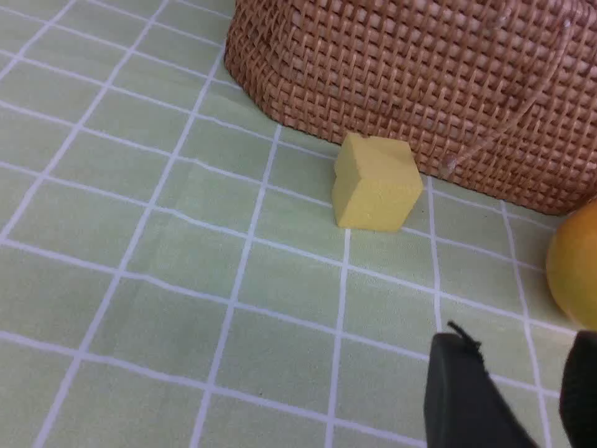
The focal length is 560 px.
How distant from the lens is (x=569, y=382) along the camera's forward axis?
11.0 centimetres

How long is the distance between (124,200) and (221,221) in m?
0.05

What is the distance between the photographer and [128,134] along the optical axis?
30.2cm

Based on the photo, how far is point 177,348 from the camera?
227 millimetres

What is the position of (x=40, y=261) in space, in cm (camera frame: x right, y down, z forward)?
(-10.7, 1.6, 23.5)

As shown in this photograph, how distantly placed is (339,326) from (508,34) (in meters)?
0.16

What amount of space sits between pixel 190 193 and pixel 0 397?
0.13 meters

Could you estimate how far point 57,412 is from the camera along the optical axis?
195 mm

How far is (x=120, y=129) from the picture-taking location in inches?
11.95

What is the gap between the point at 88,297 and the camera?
23.1cm

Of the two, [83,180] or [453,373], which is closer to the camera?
[453,373]

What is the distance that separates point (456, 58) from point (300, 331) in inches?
6.02

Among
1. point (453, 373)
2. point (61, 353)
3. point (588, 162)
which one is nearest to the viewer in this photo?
point (453, 373)

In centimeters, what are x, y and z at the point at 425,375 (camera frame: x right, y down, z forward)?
(5.7, 6.8, 25.3)

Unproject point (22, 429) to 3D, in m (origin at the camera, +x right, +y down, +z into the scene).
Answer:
(-0.092, 0.068, 0.188)

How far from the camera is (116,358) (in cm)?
21.6

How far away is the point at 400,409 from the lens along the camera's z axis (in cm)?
23.7

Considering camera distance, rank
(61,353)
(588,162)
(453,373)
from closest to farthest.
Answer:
(453,373), (61,353), (588,162)

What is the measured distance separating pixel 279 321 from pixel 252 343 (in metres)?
0.02

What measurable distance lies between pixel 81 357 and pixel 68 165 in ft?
0.35

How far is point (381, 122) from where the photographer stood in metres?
0.31

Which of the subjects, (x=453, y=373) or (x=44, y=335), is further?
(x=44, y=335)
